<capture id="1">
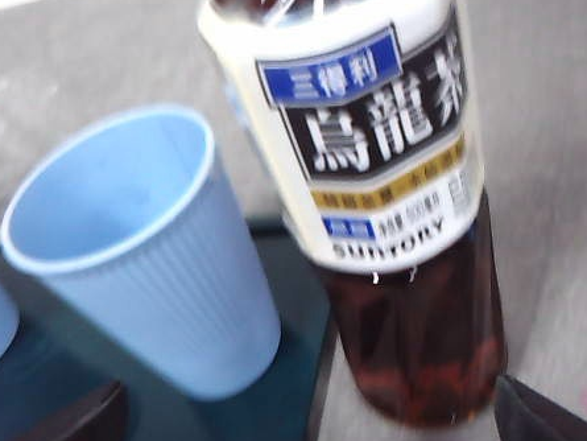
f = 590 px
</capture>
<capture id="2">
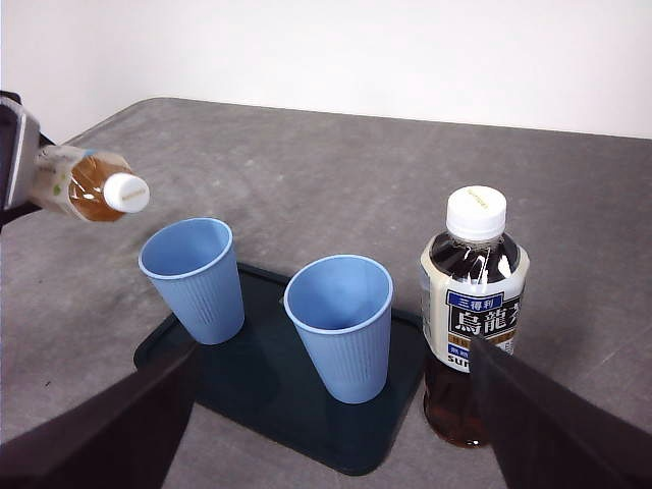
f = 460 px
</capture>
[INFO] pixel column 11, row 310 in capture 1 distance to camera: 340 millimetres
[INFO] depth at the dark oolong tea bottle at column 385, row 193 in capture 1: 162 millimetres
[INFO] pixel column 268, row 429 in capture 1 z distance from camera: 245 millimetres
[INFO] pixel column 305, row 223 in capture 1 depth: 182 millimetres
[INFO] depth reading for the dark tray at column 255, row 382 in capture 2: 416 millimetres
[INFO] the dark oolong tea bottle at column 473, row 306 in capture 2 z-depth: 256 millimetres
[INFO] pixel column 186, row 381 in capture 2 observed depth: 111 millimetres
